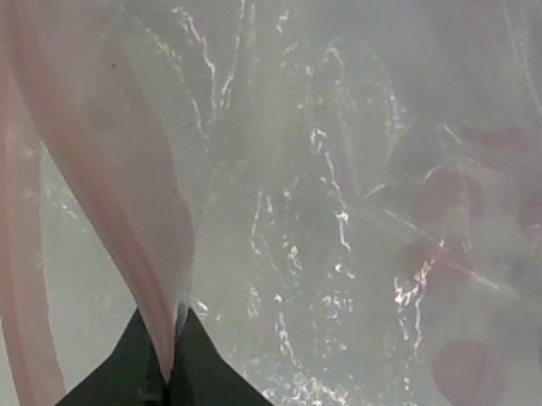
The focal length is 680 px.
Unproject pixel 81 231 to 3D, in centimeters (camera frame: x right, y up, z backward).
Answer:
(-7.0, -1.0, -24.3)

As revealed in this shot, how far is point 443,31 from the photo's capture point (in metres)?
0.235

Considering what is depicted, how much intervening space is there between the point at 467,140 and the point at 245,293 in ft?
0.312

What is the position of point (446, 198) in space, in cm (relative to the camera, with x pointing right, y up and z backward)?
(6.1, 0.1, -24.9)

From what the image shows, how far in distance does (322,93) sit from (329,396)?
117 mm

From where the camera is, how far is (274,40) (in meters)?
0.231

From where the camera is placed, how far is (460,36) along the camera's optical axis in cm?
23.6

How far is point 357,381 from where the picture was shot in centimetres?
26.5

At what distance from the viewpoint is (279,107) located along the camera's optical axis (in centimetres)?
23.6

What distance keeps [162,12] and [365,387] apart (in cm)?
15.9

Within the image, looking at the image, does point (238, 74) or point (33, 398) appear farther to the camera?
point (33, 398)

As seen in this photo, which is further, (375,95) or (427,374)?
(427,374)

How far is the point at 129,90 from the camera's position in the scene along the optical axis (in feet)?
0.758

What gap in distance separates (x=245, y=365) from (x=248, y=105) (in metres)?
0.100

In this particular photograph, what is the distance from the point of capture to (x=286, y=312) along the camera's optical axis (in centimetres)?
25.6

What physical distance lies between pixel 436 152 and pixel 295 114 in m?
0.051

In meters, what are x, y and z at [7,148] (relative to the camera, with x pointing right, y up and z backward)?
(-0.094, 0.020, -0.231)

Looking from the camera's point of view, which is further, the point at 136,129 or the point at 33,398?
the point at 33,398

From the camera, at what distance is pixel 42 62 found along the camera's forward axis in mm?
226

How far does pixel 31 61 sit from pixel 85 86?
2.0cm

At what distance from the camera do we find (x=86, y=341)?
0.254m
